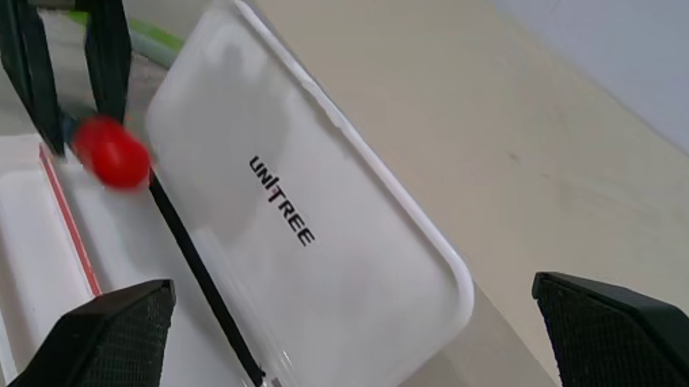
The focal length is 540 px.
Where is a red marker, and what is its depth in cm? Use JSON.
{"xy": [106, 148], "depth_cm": 20.8}
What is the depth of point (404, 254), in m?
0.19
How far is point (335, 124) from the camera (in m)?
0.21
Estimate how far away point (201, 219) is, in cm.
26.8
